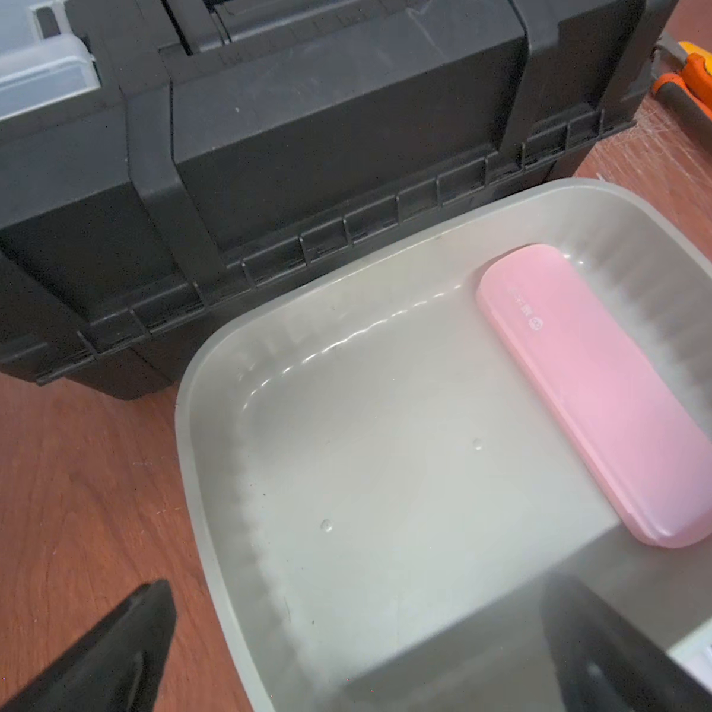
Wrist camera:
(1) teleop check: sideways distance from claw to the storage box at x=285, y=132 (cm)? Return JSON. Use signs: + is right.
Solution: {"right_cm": -3.2}
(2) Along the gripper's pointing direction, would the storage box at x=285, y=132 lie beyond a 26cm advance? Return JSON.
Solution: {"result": false}
